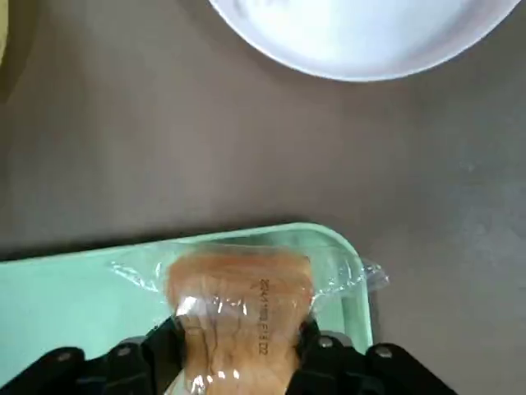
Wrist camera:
how much sideways and how much vertical for the gripper to target the white plate at (348, 40)
a) 54 mm to the left / 137 mm up
b) 54 mm to the right / 137 mm down
c) 54 mm to the right / 137 mm up
d) 54 mm to the left / 137 mm down
c
Would moving the gripper 10 mm in its pointing direction leave it still before the white plate at (348, 40)?
a) Yes
b) No
a
